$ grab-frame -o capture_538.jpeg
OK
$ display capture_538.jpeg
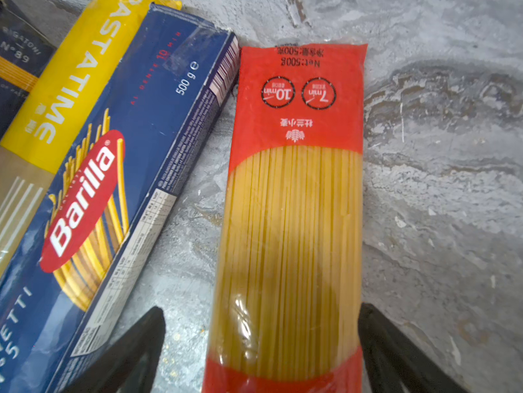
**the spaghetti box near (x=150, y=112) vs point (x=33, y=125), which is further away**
Point (x=33, y=125)

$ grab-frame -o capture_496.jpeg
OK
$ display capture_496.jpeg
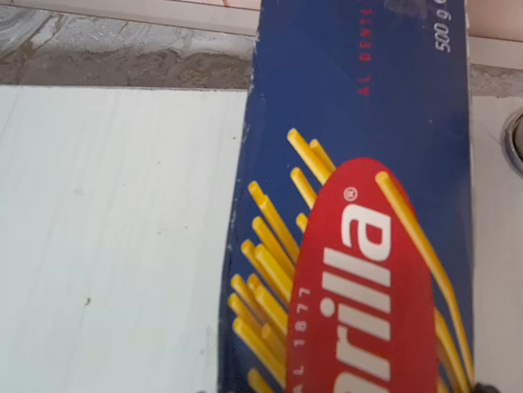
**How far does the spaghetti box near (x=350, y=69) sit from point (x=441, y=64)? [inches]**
Approximately 1.1 inches

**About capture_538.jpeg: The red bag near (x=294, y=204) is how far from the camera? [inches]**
Approximately 4.9 inches

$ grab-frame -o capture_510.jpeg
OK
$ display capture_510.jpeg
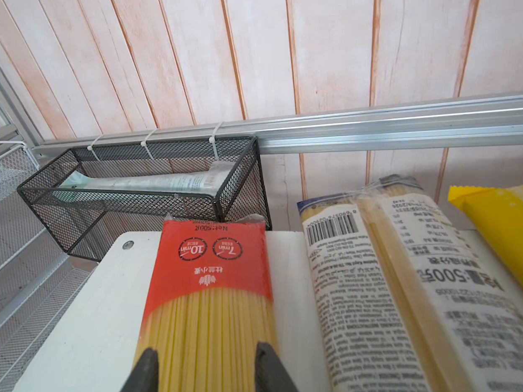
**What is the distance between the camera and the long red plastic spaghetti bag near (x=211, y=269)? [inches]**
Approximately 6.9 inches

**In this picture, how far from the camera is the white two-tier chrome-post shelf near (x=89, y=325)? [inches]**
Approximately 7.5 inches

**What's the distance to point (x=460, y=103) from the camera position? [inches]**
Approximately 11.3 inches

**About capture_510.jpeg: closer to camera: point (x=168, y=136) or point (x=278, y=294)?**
Point (x=278, y=294)

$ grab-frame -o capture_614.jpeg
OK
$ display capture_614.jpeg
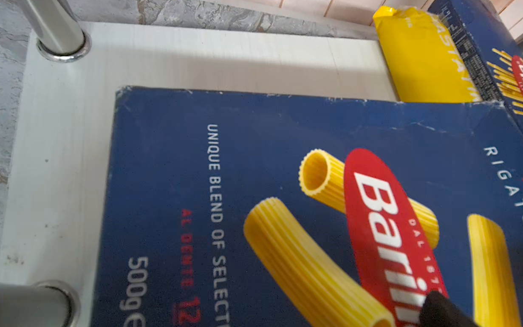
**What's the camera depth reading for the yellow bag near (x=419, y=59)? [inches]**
Approximately 9.8 inches

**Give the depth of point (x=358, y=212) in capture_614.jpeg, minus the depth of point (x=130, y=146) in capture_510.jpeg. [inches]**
-10.5 inches

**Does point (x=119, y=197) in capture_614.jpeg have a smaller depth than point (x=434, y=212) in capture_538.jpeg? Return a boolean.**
True

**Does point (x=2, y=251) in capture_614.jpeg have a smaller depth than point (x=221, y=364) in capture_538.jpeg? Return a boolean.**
False

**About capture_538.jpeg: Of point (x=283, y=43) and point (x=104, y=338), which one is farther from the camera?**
Point (x=283, y=43)

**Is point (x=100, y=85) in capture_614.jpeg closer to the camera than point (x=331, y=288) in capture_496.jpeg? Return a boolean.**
False

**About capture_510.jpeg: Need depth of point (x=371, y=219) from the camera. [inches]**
Approximately 7.8 inches

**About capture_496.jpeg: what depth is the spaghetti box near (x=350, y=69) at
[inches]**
Approximately 4.7 inches

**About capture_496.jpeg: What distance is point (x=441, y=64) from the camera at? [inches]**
Approximately 4.4 inches

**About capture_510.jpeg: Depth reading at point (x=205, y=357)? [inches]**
Approximately 5.3 inches

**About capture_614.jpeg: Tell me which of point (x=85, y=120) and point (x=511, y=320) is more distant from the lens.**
Point (x=85, y=120)

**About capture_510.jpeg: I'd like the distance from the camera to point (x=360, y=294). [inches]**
Approximately 6.4 inches

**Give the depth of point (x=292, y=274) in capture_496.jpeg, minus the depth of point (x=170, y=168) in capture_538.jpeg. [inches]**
-1.3 inches

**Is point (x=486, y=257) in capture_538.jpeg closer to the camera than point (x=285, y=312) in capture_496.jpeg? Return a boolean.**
False

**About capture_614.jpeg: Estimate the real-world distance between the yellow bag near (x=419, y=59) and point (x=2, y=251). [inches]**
Approximately 12.6 inches

